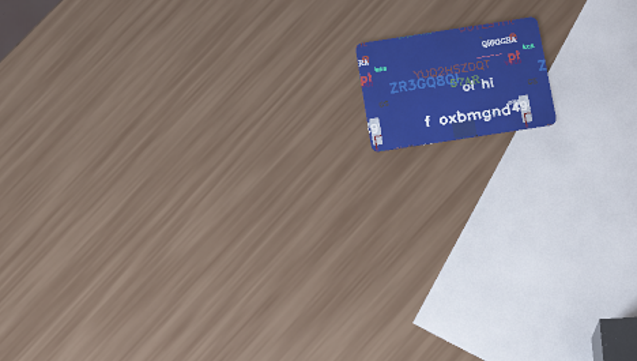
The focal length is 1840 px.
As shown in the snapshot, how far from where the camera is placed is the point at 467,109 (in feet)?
2.790

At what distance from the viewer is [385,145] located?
33.36 inches

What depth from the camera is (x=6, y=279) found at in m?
0.839

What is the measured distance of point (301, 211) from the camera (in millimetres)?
842

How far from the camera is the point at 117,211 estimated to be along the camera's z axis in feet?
2.776

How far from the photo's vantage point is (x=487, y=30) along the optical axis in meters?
0.862
